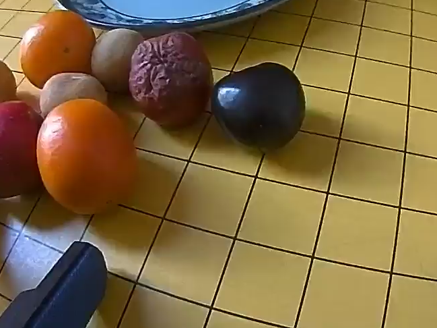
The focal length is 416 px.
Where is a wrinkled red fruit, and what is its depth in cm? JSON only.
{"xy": [171, 77], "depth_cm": 12.8}
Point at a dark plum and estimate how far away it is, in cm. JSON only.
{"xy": [258, 104], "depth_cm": 12.5}
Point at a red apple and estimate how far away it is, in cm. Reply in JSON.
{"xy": [4, 149], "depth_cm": 10.8}
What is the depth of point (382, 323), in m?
0.104
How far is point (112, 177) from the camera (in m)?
0.110
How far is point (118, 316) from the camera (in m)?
0.103
